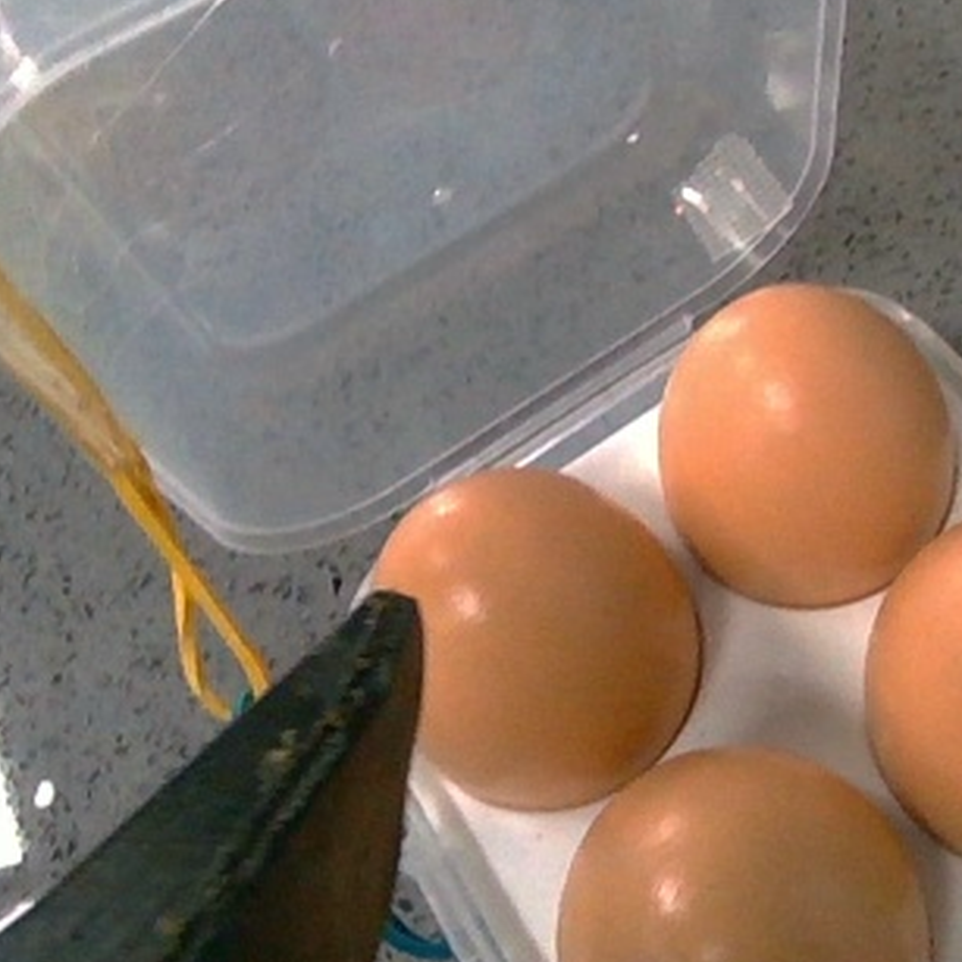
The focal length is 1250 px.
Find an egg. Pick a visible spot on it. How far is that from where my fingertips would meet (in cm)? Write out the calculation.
Where the fingertips would meet: at (764, 627), depth: about 10.0 cm
Egg: at (744, 919), depth: about 12.7 cm
Forward = object depth - fingertip depth = 12.7 - 10.0 = 2.7 cm
Right of the fingertips: about 0.0 cm
Down from the fingertips: about 3.6 cm
Straight-line distance = sqrt(forward^2 + right^2 + down^2) = sqrt(2.7^2 + 0.0^2 + 3.6^2) = 4.5 cm
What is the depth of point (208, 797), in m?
0.07
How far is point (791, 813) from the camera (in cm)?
13.5
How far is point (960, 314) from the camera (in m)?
0.24
